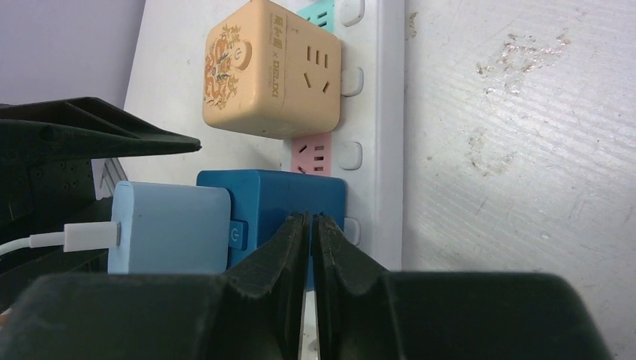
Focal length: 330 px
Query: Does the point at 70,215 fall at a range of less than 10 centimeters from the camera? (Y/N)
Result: N
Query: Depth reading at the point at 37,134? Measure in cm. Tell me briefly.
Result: 15.8 centimeters, roughly.
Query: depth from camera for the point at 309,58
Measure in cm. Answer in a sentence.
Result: That's 16.7 centimeters.
